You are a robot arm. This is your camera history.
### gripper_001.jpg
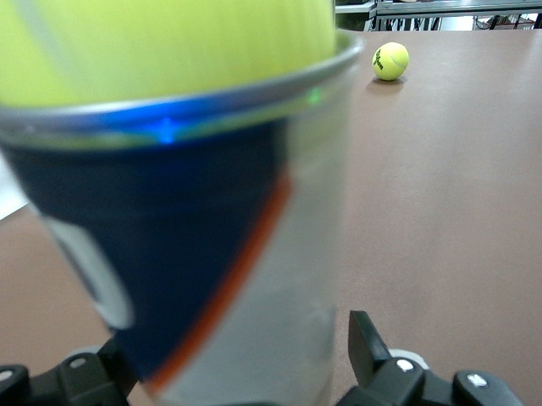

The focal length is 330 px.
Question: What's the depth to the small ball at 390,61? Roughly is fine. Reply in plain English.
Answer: From the lens, the small ball at 390,61 is about 64 cm away.

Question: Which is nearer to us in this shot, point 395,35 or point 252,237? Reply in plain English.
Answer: Out of point 395,35 and point 252,237, closest to the camera is point 252,237.

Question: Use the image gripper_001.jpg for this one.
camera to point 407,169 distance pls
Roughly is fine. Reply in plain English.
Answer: The distance between the lens and point 407,169 is 40 cm.

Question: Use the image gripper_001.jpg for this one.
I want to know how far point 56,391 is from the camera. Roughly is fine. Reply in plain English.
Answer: The distance from the camera to point 56,391 comes out to 10 cm.

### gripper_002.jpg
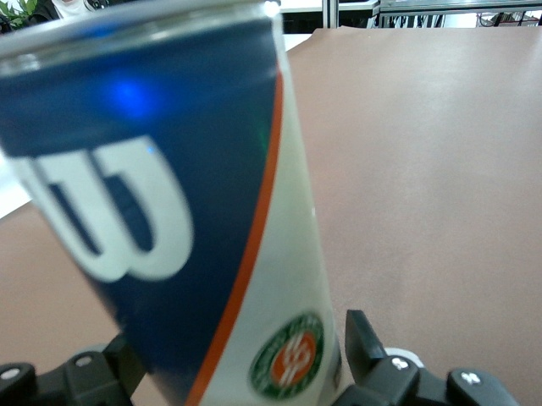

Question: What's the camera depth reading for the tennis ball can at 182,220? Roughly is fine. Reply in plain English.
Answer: The tennis ball can at 182,220 lies at roughly 8 cm from the camera.

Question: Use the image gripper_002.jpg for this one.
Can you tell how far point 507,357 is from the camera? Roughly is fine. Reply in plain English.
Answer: From the look of it, point 507,357 is 21 cm from the camera.

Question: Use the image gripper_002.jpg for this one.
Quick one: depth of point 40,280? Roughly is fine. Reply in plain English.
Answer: The depth at point 40,280 is 31 cm.

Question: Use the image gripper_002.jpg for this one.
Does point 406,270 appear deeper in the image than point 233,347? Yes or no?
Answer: yes

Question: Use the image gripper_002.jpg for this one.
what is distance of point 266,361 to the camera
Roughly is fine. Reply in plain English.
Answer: The distance between the lens and point 266,361 is 11 cm.

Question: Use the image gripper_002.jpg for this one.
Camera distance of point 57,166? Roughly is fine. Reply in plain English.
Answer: The distance between the lens and point 57,166 is 7 cm.

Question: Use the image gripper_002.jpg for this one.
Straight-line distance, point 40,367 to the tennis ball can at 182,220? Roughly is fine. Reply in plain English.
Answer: Straight-line distance, point 40,367 to the tennis ball can at 182,220: 25 cm.

